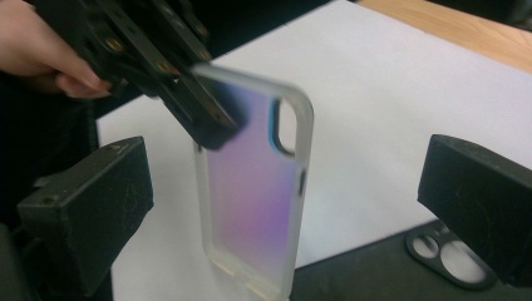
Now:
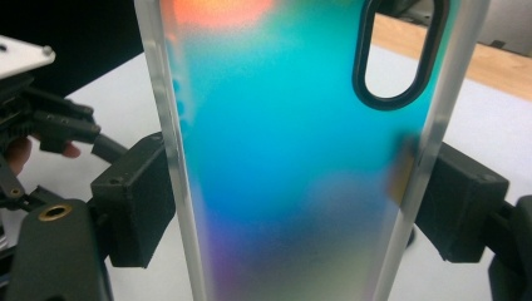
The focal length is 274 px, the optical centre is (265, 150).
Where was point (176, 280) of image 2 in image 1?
[250, 284]
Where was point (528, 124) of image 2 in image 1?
out of view
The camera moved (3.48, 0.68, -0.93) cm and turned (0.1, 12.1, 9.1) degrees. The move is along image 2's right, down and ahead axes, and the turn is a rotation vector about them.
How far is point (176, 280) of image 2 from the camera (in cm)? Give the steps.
In image 1: (250, 284)
Lens distortion: small
Corrected for the turn = (250, 284) rotated by (-0.1, -12.1, -9.1) degrees = (213, 293)
Shift in x = 213 - 176 = 37 px
Pixels from centre = 213 - 265 = -52 px
Depth = (focal length · move right - pixels from centre · move ahead) / shift = (274 · 3.48 - (-52) · (-0.93)) / 37 = (953.52 - 48.36) / 37 = 905.16 / 37 = 24.5 cm
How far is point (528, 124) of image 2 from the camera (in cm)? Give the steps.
In image 1: out of view, so can't triangulate
Depth by eye ≈ 26.5 cm
